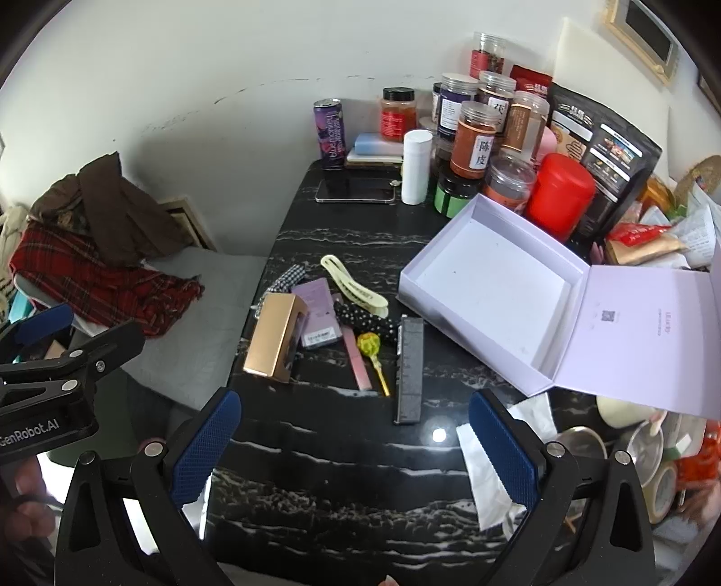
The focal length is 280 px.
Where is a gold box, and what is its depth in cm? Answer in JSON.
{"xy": [274, 342], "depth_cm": 29.8}
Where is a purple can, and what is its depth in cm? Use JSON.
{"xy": [329, 111], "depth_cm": 42.9}
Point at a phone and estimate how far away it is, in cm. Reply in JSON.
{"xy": [361, 184], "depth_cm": 49.3}
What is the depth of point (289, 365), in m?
0.311
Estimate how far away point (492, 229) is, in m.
0.416
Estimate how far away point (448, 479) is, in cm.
25.2
